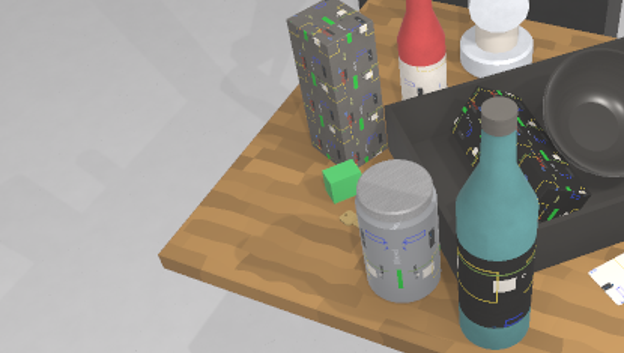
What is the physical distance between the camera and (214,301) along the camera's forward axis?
2030mm

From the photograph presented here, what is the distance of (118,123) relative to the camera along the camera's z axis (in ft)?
8.442

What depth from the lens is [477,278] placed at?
0.750 metres

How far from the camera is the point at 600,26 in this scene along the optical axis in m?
2.203

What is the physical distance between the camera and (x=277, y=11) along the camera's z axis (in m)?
2.895

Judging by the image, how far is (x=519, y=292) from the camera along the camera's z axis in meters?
0.761

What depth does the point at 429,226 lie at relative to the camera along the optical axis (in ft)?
2.654

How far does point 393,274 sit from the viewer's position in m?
0.845

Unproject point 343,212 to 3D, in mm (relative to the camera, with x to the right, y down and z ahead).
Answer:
(40, 45, 996)

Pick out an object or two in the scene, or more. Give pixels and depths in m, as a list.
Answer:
- bottle (420, 38): 0.968 m
- block (342, 181): 0.987 m
